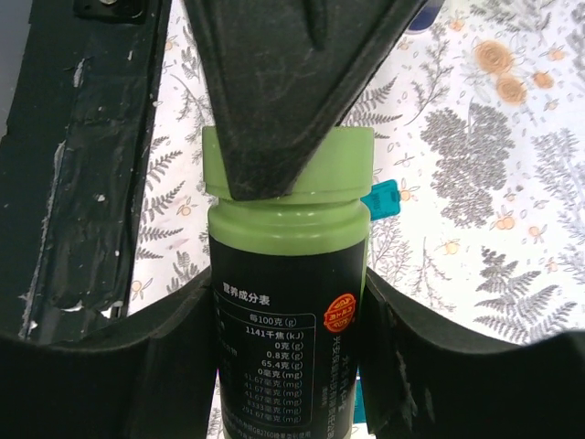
Input: I need the actual distance from the spot at pixel (x=308, y=414) to the spot at pixel (x=471, y=339), not the on-screen one.
Output: About 2.3 inches.
Input: Along the viewing direction, how far away is the spot at pixel (x=381, y=247)?
Output: About 12.1 inches.
Input: Is the spot at pixel (x=537, y=233) further away from the camera than the spot at pixel (x=333, y=354)? Yes or no?
Output: Yes.
Input: ok so the spot at pixel (x=308, y=414) and the spot at pixel (x=471, y=339), which one is further away from the camera in this shot
Output: The spot at pixel (x=308, y=414).
Input: How far back from the lens is the spot at pixel (x=345, y=375)?
Output: About 4.4 inches.
Input: How far does the camera sit from the spot at pixel (x=454, y=47)?
Output: About 14.5 inches.
Input: What is the Euclidean distance between the spot at pixel (x=381, y=247) and the spot at pixel (x=537, y=233)?
Output: About 5.7 inches.
Input: Estimate how far the spot at pixel (x=345, y=375) lies from the spot at pixel (x=333, y=354) in the physical scene.
Output: About 0.5 inches.
